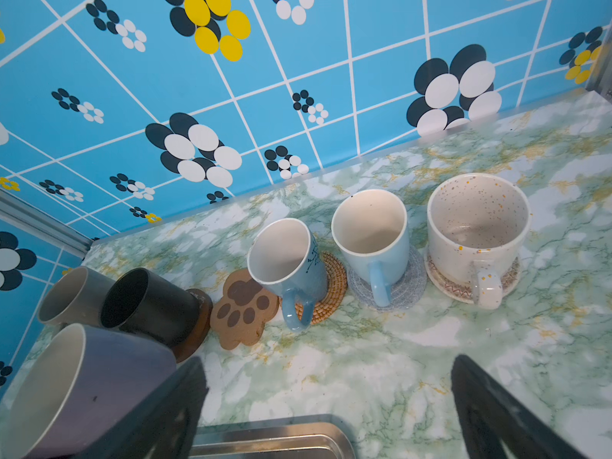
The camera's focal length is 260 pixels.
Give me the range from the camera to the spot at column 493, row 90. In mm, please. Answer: 414 mm.
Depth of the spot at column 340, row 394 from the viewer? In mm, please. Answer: 296 mm.
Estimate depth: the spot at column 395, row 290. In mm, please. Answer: 327 mm.
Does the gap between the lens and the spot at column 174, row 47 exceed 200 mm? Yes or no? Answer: Yes.
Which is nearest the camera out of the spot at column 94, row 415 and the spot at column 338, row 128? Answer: The spot at column 94, row 415.
